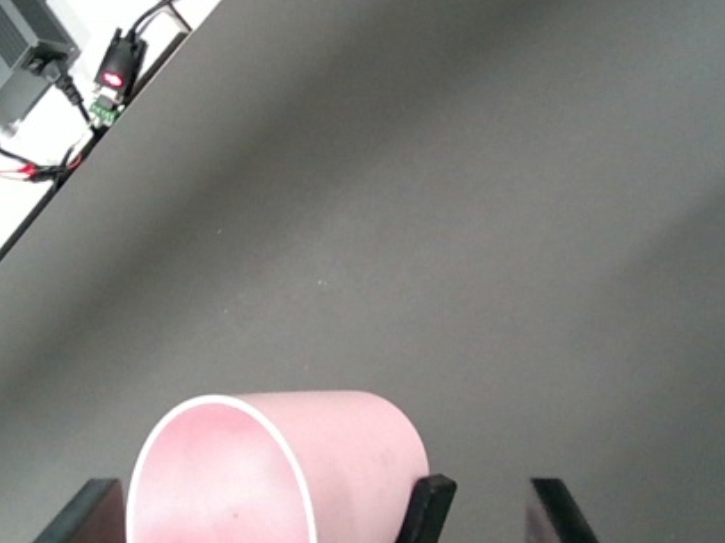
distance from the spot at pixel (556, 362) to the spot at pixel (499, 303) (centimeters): 6.3
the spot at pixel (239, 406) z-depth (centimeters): 20.3
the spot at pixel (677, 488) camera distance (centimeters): 52.8
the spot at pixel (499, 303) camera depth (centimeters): 54.7
